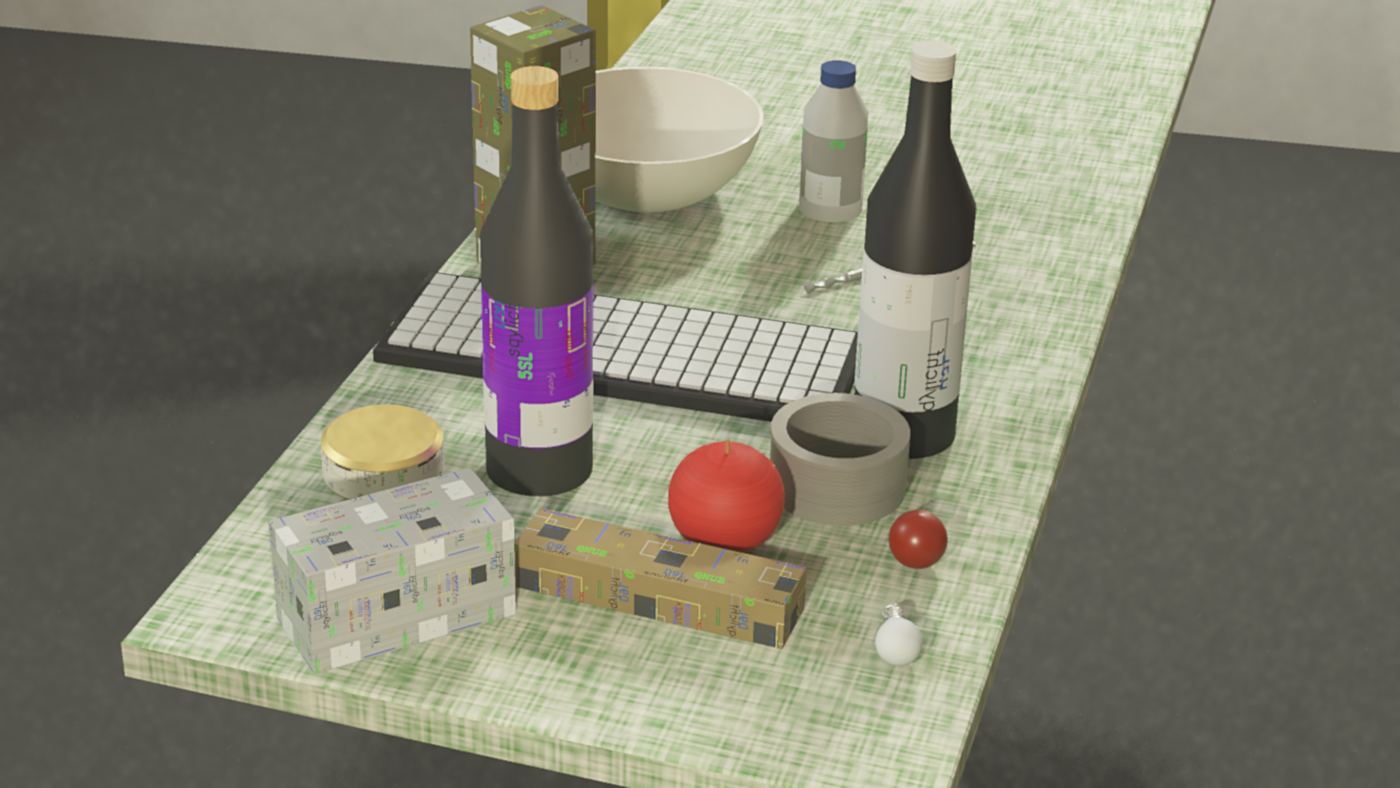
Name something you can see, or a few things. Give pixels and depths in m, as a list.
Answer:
- bowl (669, 131): 2.141 m
- bottle (537, 309): 1.600 m

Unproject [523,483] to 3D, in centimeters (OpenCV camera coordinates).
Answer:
(-12.3, 6.2, 167.3)

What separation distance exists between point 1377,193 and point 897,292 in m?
2.579

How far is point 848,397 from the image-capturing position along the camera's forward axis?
1709 millimetres

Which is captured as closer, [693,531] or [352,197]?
[693,531]

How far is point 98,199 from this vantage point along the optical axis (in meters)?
3.896

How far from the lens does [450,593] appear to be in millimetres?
1523

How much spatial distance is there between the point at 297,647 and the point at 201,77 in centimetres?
296.1

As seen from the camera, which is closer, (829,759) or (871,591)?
(829,759)

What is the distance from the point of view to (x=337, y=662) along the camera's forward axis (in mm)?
1505

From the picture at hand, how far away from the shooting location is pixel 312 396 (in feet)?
11.119

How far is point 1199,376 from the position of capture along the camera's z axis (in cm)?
349.6

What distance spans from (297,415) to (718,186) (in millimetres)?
1451

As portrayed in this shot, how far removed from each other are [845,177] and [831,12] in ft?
1.540

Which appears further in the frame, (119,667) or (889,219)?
(119,667)

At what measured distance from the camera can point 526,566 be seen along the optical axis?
5.158 feet

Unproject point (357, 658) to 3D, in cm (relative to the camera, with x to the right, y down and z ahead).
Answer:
(-21.5, 16.6, 151.1)

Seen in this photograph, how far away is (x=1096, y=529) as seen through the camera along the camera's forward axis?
3151mm
